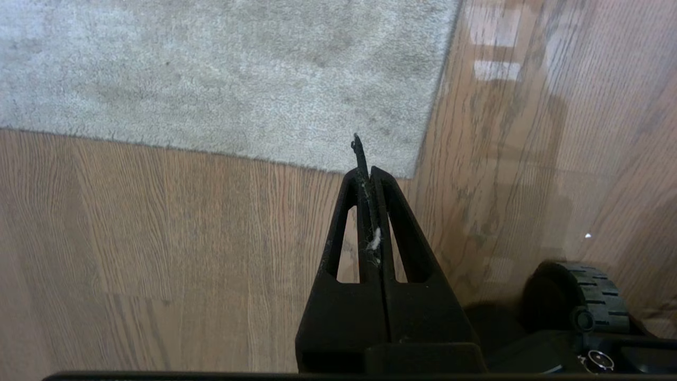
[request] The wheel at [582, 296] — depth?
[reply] 435 mm.
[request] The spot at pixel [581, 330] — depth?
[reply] 373 mm.
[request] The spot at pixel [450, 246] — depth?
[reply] 534 mm.
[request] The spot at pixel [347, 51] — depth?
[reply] 406 mm.
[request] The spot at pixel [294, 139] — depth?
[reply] 450 mm.
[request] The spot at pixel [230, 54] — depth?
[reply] 416 mm.
